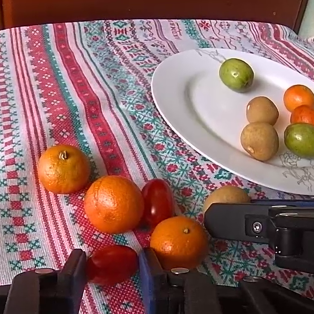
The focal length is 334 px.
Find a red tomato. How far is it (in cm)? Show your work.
Position in the image: (111, 264)
Endpoints: (109, 245), (115, 285)
Size in pixels = sqrt((115 - 109)^2 + (285 - 245)^2) = 40 px
Physical size ≈ 2.0 cm
Distance = focal length * physical size / size in pixels = 334 * 2.0 / 40 = 16.7 cm
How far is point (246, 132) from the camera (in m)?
0.220
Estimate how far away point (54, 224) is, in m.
0.188
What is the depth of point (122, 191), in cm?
17.1
